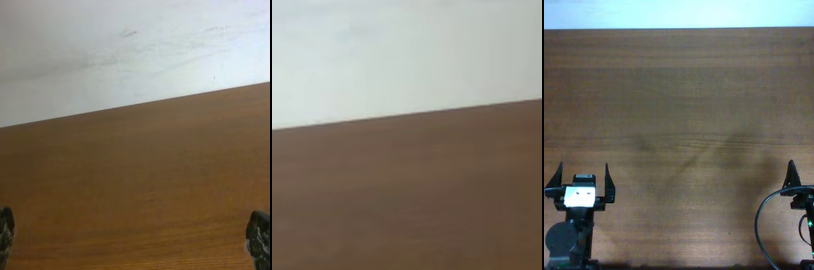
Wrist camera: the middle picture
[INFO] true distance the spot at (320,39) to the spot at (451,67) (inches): 5.5
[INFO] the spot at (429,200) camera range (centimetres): 46.1
